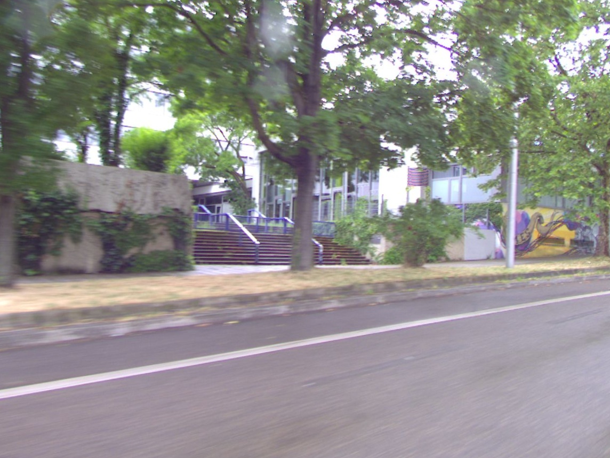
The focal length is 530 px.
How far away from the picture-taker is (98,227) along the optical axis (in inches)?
671

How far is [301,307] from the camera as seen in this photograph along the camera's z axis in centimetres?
975

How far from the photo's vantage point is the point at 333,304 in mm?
10368

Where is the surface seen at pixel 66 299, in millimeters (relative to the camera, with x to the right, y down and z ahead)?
(-3739, 1056, 8000)

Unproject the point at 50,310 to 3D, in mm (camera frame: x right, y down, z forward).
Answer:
(-3583, 1107, 7179)

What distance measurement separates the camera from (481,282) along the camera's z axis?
15.0 meters

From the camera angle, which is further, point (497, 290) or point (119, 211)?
point (119, 211)

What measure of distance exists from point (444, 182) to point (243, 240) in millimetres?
15018

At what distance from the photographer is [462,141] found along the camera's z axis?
2064 cm

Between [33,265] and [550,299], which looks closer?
[550,299]

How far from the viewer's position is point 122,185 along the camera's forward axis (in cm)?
1783

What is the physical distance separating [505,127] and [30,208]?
557 inches

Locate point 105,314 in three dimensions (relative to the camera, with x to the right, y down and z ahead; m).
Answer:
(-3.00, 1.24, 7.72)

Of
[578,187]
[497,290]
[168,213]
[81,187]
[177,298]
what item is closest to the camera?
[177,298]

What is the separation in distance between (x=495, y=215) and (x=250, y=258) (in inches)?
604

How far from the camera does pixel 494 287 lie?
14.4m

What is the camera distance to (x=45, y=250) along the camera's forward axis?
52.4ft

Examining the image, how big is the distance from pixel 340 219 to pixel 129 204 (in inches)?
563

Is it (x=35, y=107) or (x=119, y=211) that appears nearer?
(x=35, y=107)

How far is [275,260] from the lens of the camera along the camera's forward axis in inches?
949

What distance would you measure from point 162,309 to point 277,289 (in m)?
2.66

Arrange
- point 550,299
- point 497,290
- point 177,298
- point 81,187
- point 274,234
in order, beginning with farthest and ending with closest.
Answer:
point 274,234, point 81,187, point 497,290, point 550,299, point 177,298

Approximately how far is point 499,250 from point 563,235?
5.72 metres
